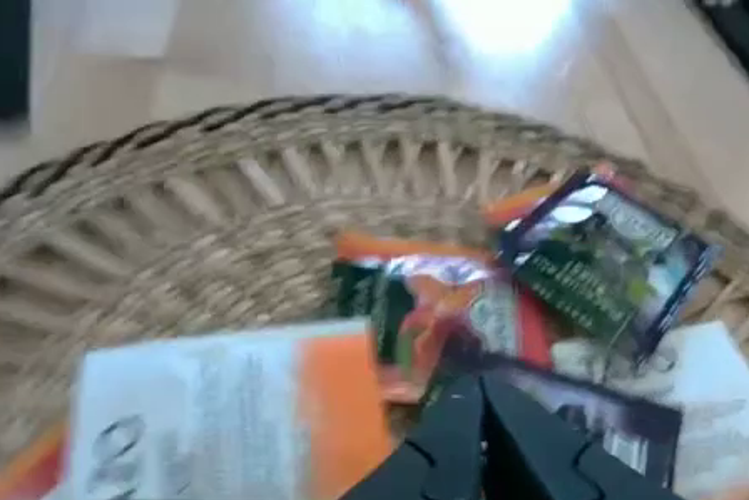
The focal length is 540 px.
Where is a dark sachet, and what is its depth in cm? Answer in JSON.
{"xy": [609, 261], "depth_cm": 20.3}
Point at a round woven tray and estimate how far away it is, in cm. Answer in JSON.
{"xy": [156, 236], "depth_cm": 19.9}
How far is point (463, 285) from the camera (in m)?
0.193
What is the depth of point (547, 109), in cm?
28.0
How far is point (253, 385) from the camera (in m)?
0.159
